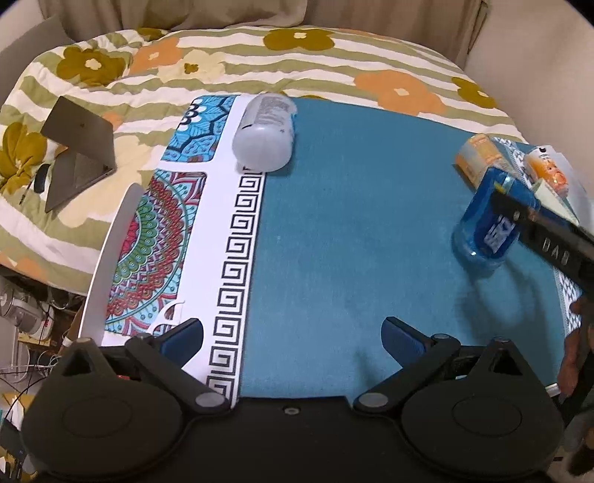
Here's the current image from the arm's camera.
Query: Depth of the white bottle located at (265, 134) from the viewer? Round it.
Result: 0.24 m
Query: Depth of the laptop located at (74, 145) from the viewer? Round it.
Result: 0.43 m
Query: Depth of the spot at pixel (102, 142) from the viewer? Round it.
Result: 0.54 m
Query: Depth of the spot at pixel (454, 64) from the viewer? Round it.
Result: 0.92 m
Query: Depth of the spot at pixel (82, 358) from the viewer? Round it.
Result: 0.07 m
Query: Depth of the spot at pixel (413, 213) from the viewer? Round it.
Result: 0.28 m
